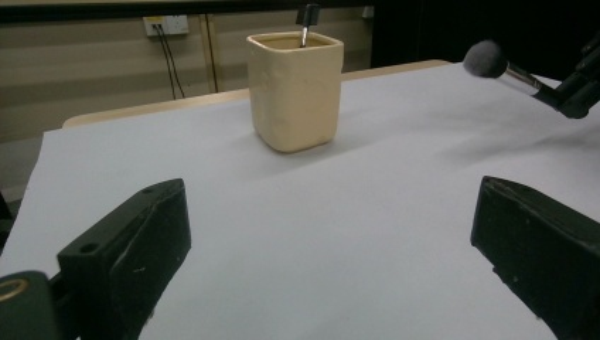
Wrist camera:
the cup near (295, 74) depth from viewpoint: 28.2 cm
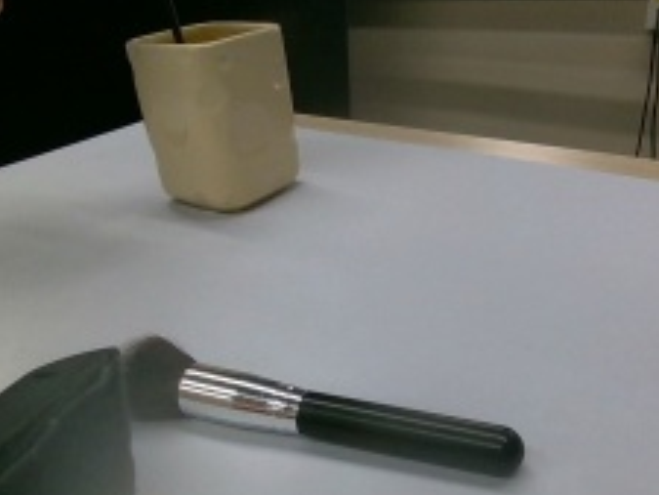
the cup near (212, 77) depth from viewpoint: 38.2 cm
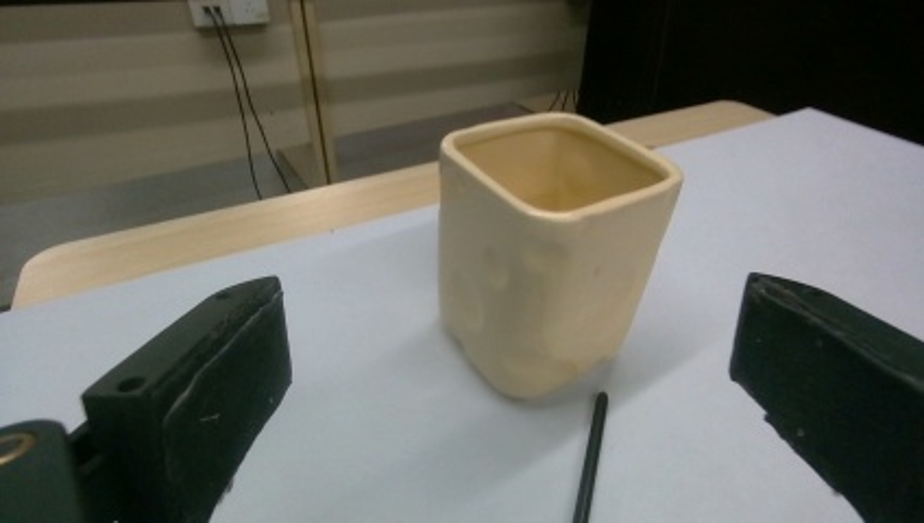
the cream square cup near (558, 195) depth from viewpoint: 25.4 cm
